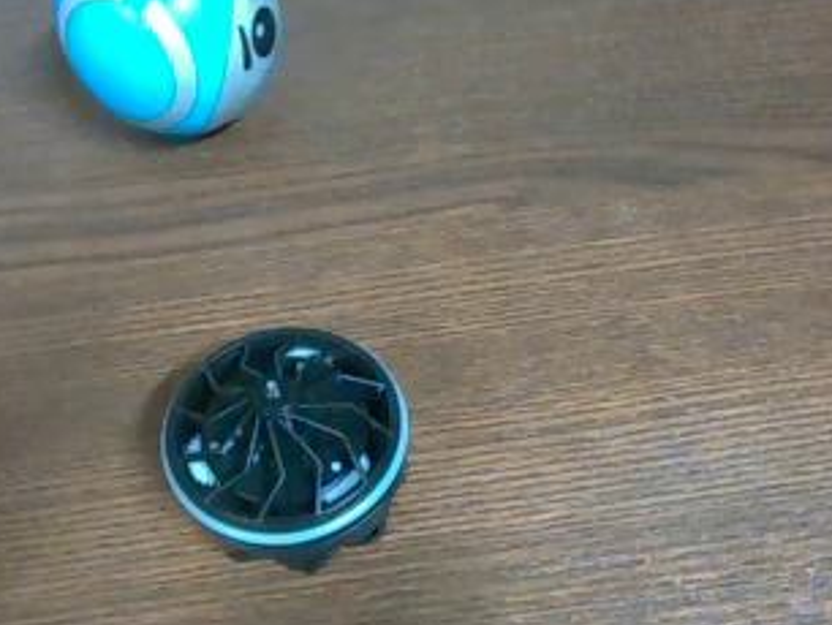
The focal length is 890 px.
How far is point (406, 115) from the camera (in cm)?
26.8
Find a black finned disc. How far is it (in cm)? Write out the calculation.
Pixel: (284, 449)
Edge pixels: (164, 427), (404, 457)
Span in pixels = √((404 - 164)² + (457 - 427)²) = 242 px
Physical span ≈ 5.2 cm
Depth = focal length · physical span / span in pixels = 890 · 5.2 / 242 = 19.1 cm
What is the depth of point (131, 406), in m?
0.217
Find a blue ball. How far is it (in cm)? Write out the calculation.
Pixel: (167, 9)
Edge pixels: (61, 40), (281, 40)
Span in pixels = 281 - 61 = 220 px
Physical span ≈ 5.8 cm
Depth = focal length · physical span / span in pixels = 890 · 5.8 / 220 = 23.5 cm
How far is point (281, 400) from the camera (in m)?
0.190
